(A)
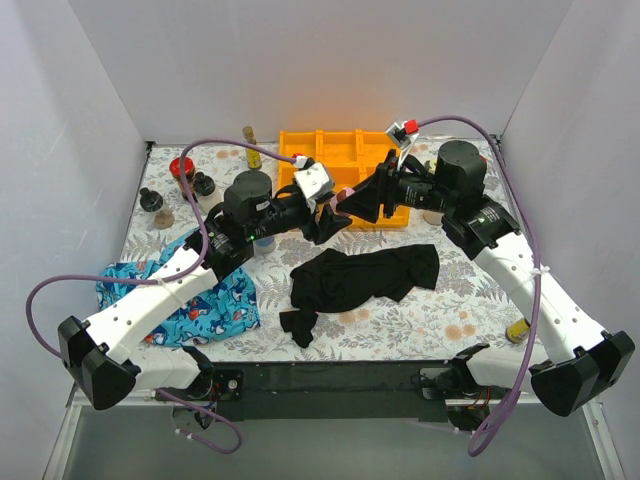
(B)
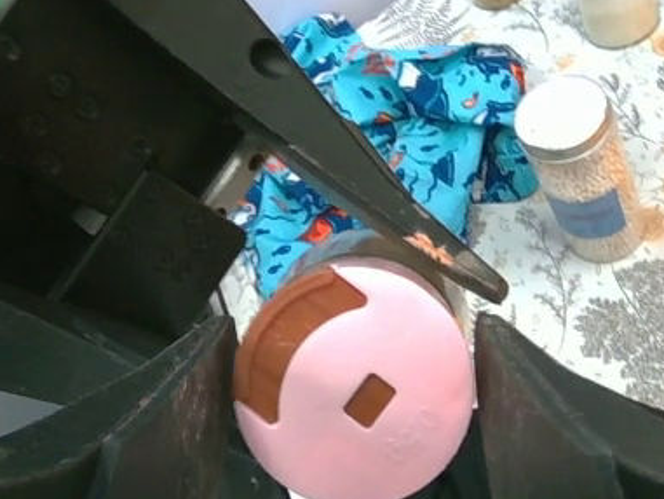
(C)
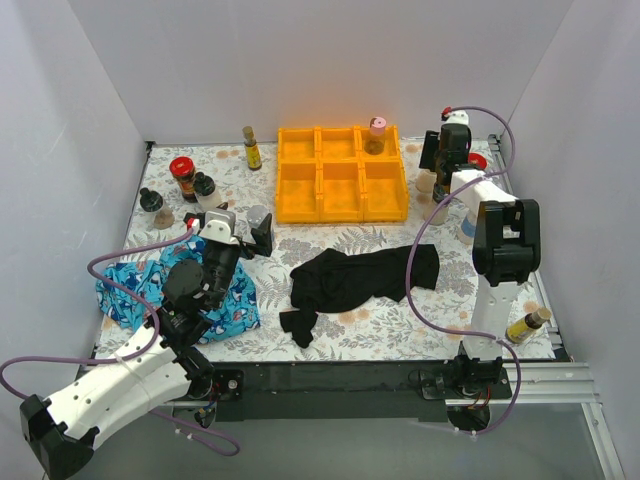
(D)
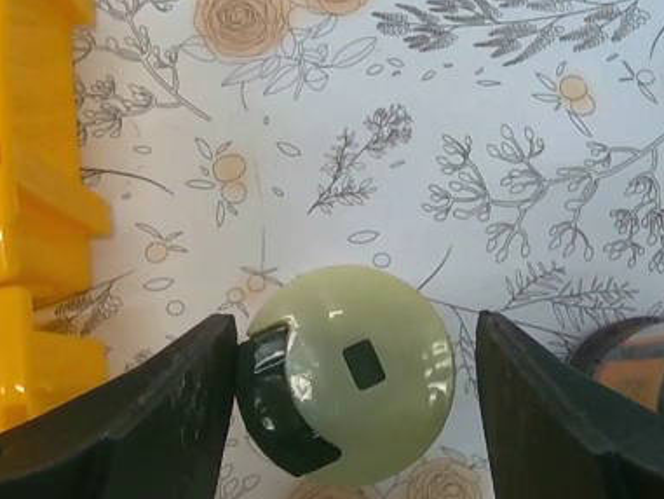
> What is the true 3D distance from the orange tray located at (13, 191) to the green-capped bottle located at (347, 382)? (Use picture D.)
4.4 inches
